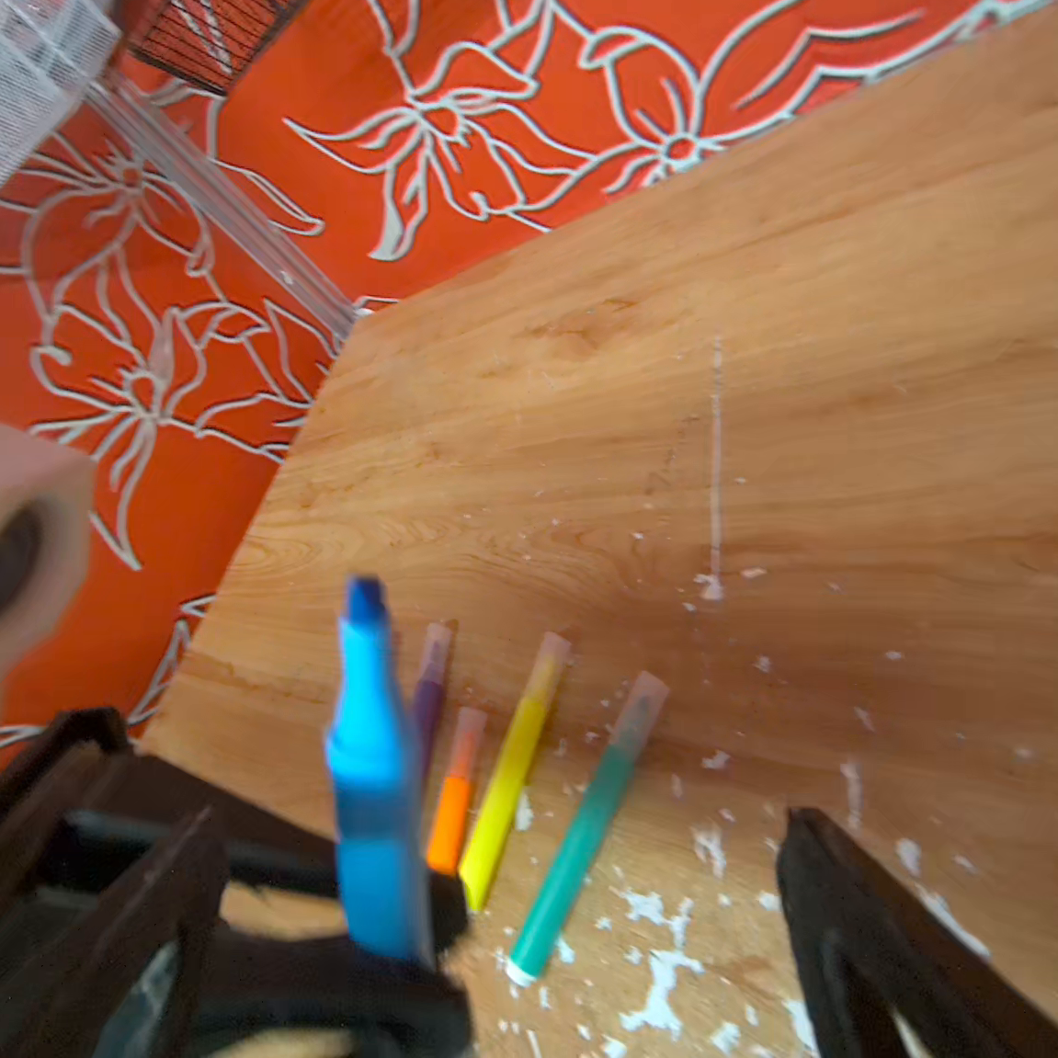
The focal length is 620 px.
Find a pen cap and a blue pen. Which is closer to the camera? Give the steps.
Pen cap: at (649, 692), depth ~ 29.7 cm
Blue pen: at (386, 761), depth ~ 14.3 cm
Compare the depths: 14.3 < 29.7
Closer: blue pen
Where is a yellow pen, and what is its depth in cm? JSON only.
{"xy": [490, 834], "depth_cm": 30.9}
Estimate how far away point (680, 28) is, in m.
0.475
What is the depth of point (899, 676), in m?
0.240
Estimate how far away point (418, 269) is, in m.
0.768
